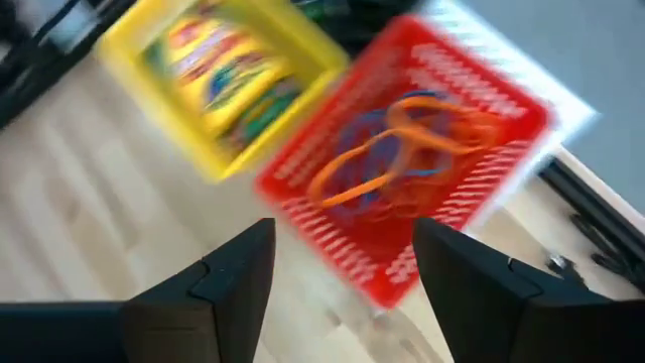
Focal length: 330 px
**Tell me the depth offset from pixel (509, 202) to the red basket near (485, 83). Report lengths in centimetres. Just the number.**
-15.5

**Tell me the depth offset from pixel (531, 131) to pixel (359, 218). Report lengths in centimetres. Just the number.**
3.6

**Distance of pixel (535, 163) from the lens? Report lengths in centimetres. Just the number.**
23.5

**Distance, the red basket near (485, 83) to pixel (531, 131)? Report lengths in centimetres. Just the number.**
4.0

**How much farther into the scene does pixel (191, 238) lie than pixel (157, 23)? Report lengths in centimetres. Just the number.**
15.9

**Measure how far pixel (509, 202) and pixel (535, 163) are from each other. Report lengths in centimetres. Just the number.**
13.9

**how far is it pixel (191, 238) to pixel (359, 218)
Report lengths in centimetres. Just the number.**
27.0

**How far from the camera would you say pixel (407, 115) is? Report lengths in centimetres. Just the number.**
23.0

